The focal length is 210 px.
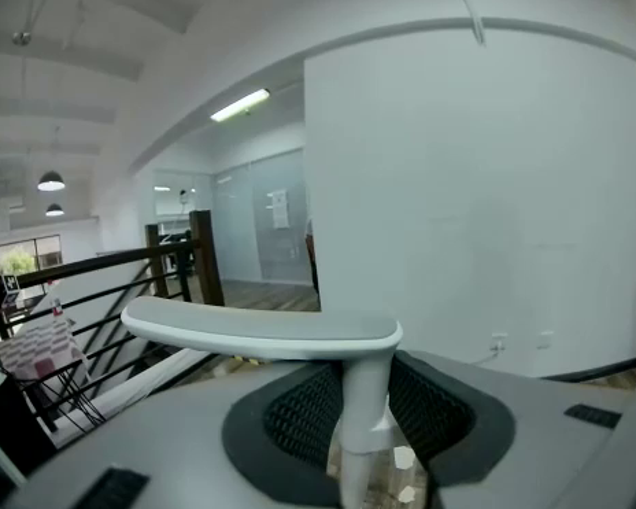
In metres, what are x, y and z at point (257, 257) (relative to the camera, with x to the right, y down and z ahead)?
(-1.190, 0.054, 4.078)

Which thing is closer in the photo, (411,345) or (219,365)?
(411,345)

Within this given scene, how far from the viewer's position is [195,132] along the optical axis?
3625mm

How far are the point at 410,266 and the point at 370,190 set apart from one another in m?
0.436

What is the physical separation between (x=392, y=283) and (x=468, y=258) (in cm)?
39.8

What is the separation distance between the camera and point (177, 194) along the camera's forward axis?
148.94 inches

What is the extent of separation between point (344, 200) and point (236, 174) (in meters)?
3.649

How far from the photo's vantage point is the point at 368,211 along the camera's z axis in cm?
100.9

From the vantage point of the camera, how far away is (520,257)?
690 millimetres

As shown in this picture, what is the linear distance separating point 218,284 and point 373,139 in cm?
178.9

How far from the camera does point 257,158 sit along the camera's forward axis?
3605mm

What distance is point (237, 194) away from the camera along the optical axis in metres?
4.039

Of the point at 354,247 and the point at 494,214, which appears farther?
the point at 354,247

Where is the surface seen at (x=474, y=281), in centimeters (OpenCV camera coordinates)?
(74.7, 13.8, 81.5)

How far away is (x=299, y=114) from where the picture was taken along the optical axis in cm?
300.6

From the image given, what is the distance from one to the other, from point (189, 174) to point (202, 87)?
2.992m

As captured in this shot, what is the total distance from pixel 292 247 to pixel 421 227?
2873mm

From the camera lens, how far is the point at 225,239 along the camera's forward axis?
4.445m

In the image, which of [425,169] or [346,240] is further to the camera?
[346,240]

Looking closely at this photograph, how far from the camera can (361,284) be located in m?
1.098

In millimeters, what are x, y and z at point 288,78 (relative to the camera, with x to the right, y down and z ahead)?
(-266, -1252, 1250)

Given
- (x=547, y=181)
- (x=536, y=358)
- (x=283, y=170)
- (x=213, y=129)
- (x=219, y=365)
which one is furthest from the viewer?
(x=213, y=129)

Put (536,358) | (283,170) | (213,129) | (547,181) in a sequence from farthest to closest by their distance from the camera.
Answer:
(213,129) → (283,170) → (536,358) → (547,181)
